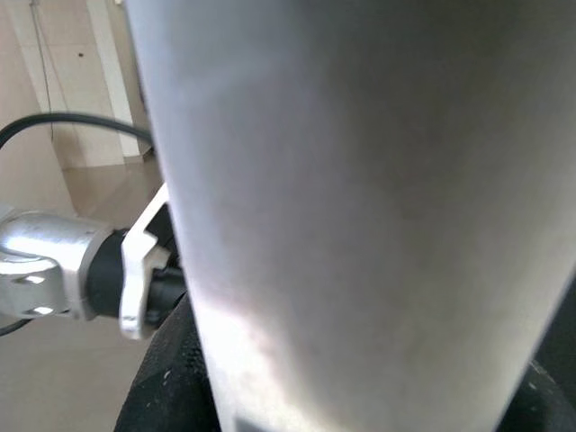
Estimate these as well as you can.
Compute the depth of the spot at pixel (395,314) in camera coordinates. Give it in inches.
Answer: 2 inches
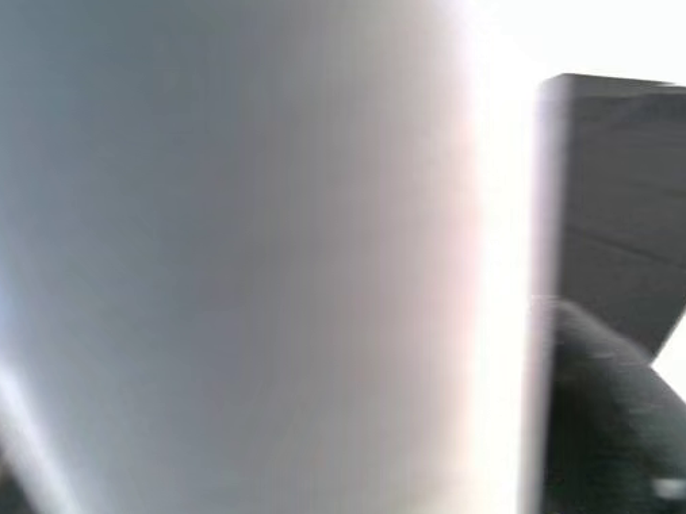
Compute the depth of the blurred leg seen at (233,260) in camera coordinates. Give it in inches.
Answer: 2 inches
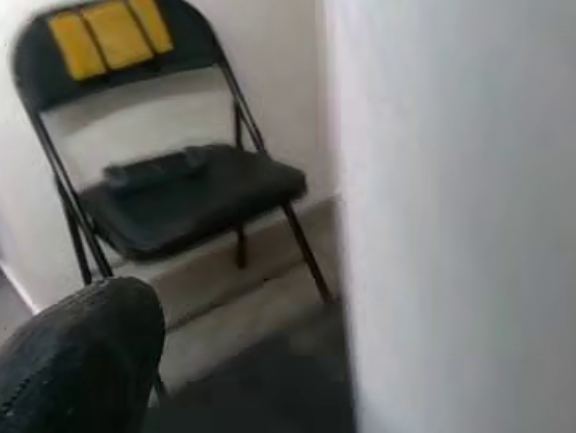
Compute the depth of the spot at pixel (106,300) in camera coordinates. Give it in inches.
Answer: 3 inches
